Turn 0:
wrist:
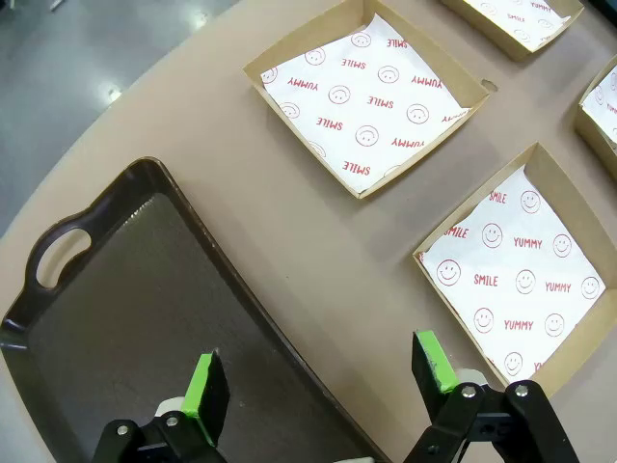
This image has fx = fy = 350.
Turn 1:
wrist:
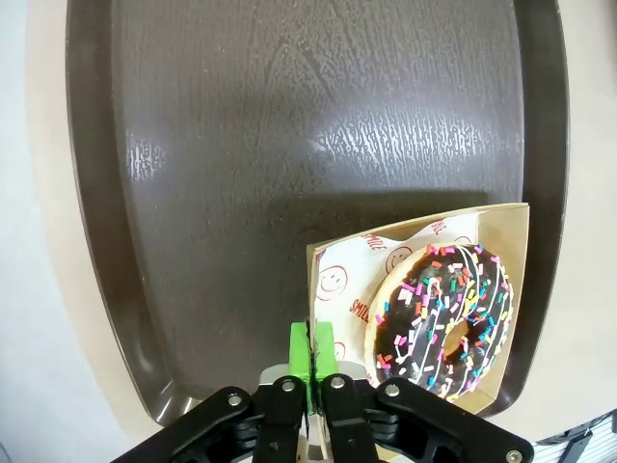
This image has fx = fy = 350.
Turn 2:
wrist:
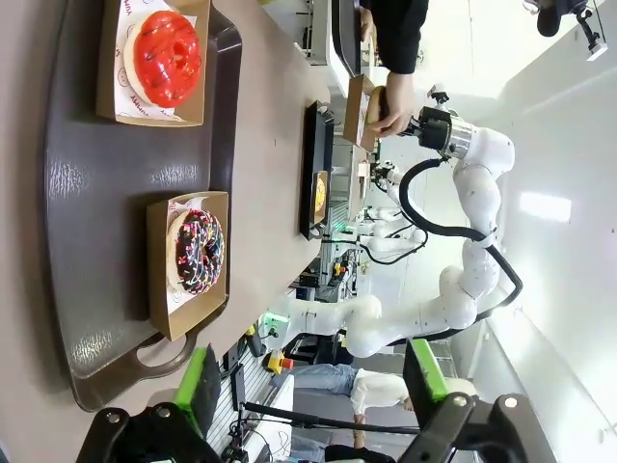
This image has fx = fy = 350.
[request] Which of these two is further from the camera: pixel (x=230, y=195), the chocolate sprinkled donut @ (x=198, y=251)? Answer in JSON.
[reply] {"value": "pixel (x=230, y=195)"}
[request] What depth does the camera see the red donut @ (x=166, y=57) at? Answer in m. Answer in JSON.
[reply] {"value_m": 0.252}
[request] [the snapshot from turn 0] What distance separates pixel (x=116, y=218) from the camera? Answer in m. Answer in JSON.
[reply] {"value_m": 0.275}
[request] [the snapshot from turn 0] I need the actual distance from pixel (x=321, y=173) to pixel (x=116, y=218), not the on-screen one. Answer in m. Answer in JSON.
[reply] {"value_m": 0.181}
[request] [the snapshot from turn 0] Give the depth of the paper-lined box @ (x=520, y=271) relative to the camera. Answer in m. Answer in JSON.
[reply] {"value_m": 0.226}
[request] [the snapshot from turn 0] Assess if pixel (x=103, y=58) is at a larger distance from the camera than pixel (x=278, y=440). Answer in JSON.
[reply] {"value": true}
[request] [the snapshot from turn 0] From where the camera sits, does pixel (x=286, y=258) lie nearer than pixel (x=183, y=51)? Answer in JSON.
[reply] {"value": true}
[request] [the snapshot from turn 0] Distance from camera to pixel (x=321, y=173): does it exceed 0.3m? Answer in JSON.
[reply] {"value": false}
